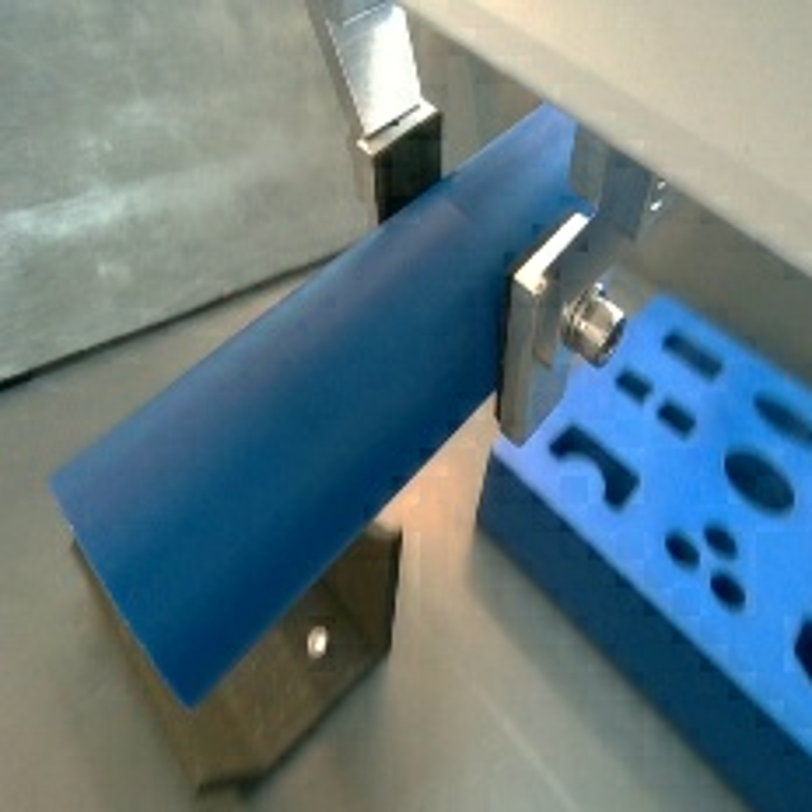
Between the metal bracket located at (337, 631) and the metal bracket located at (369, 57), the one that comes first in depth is the metal bracket located at (369, 57).
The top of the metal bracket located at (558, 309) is 222 mm above the table.
